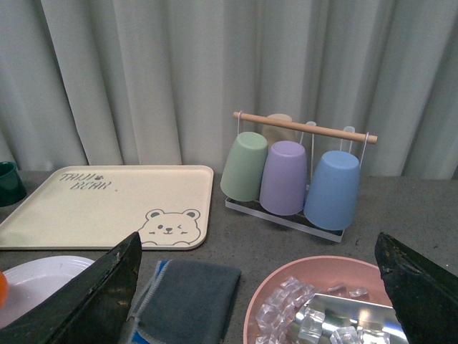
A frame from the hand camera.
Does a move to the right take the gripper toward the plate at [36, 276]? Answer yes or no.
no

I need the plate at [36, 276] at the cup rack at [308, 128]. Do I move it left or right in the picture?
right

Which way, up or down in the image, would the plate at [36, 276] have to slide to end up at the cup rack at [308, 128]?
up

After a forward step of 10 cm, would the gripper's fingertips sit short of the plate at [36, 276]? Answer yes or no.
yes

